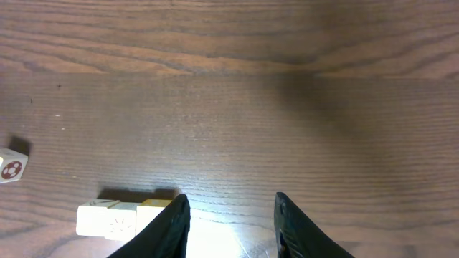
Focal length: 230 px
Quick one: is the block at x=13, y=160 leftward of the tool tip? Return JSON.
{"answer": true}
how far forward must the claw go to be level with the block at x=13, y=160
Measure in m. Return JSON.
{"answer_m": 0.142}
